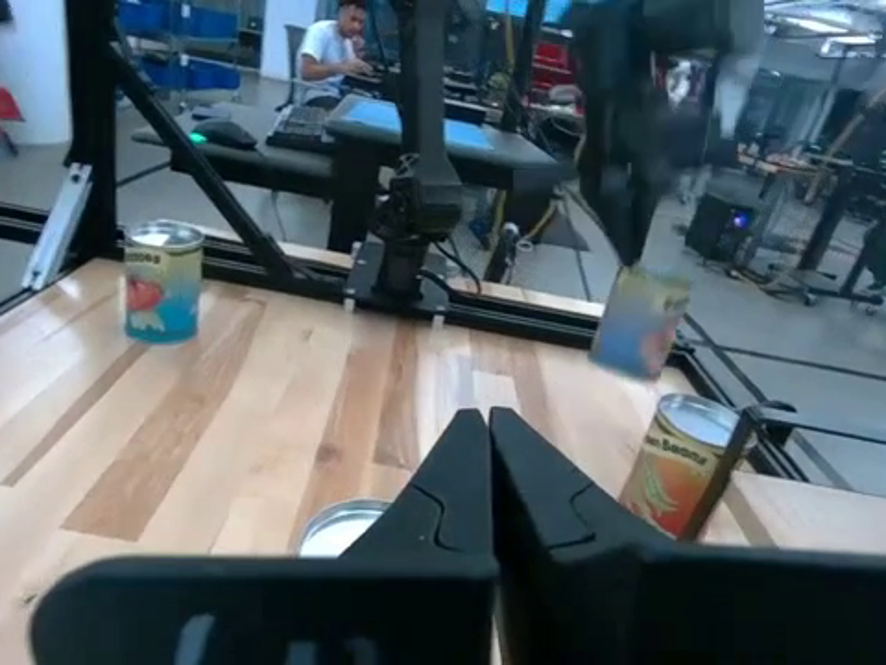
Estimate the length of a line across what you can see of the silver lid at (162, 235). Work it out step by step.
Real size: about 6.5 cm
Opposite edges: (128, 235), (202, 235)
Size in pixels = 202 - 128 = 74 px
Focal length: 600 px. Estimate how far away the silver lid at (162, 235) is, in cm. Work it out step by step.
Depth = focal length * real size / size in pixels = 600 * 6.5 / 74 = 52.7 cm
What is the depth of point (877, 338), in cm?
376.3
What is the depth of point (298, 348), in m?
0.618
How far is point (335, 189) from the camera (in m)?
1.142
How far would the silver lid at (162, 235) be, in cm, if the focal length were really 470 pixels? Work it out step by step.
Depth = focal length * real size / size in pixels = 470 * 6.5 / 74 = 41.3 cm
